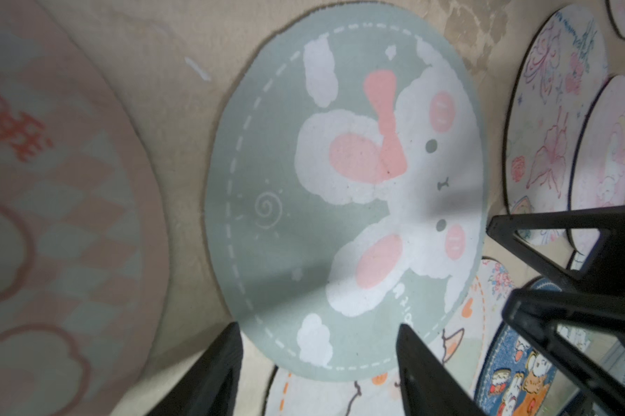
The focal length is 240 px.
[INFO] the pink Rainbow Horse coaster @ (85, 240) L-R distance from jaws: Left: 8 centimetres.
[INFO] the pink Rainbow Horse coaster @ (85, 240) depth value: 7 centimetres.
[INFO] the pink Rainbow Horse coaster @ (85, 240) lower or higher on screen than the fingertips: Higher.
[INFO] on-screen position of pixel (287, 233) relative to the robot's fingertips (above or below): Above.
